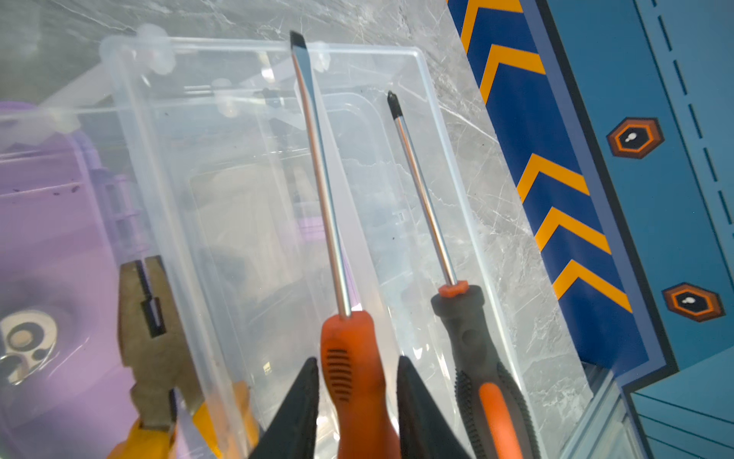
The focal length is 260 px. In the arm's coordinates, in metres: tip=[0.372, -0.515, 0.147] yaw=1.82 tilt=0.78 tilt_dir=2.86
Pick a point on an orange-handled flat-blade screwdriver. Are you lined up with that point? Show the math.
Orange-handled flat-blade screwdriver: pixel (354, 378)
Where the gripper would land if it went straight down: (355, 374)
Gap right in the picture ~ -0.005 m
Gap up in the picture ~ 0.002 m
Picture right, in the arm's axes = (cos(yaw), sin(yaw)) = (cos(1.82), sin(1.82)) = (-0.247, 0.969)
Picture up, in the arm's axes = (-sin(yaw), cos(yaw)) = (-0.969, -0.247)
Move = gap right * picture right + gap up * picture up = -0.005 * (-0.247, 0.969) + 0.002 * (-0.969, -0.247) = (-0.001, -0.005) m
Target = tip + move = (0.372, -0.515) + (-0.001, -0.005) = (0.371, -0.520) m
Length of the move = sqrt((-0.001)**2 + (-0.005)**2) = 0.005 m
Lined up (within 0.02 m)? 0.005 < 0.02, so yes
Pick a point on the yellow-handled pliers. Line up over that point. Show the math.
Yellow-handled pliers: pixel (151, 325)
Where the gripper would land if it went straight down: (355, 374)
Gap right in the picture ~ -0.068 m
Gap up in the picture ~ 0.015 m
Picture right, in the arm's axes = (cos(yaw), sin(yaw)) = (cos(1.82), sin(1.82)) = (-0.247, 0.969)
Picture up, in the arm's axes = (-sin(yaw), cos(yaw)) = (-0.969, -0.247)
Move = gap right * picture right + gap up * picture up = -0.068 * (-0.247, 0.969) + 0.015 * (-0.969, -0.247) = (0.002, -0.070) m
Target = tip + move = (0.372, -0.515) + (0.002, -0.070) = (0.374, -0.585) m
Length of the move = sqrt(0.002**2 + (-0.070)**2) = 0.070 m
Lined up already (within 0.02 m)? 0.070 >= 0.02, so no
